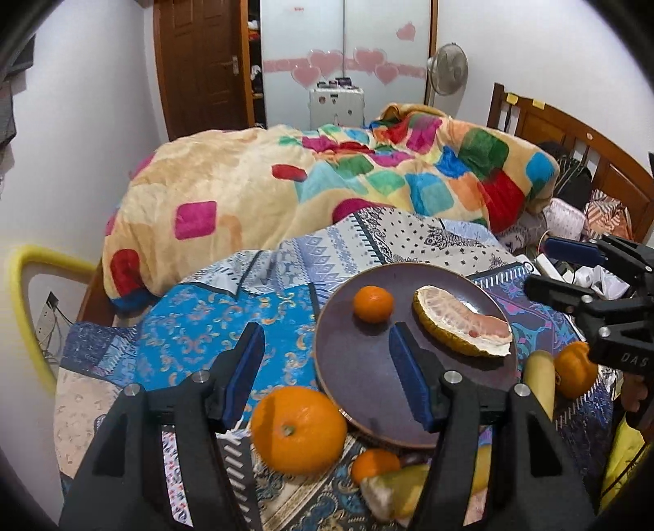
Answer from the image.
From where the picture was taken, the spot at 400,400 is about 179 mm away.
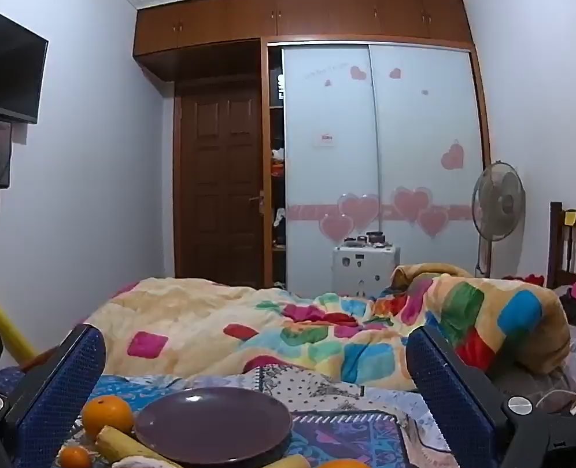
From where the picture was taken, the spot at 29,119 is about 1240 mm away.
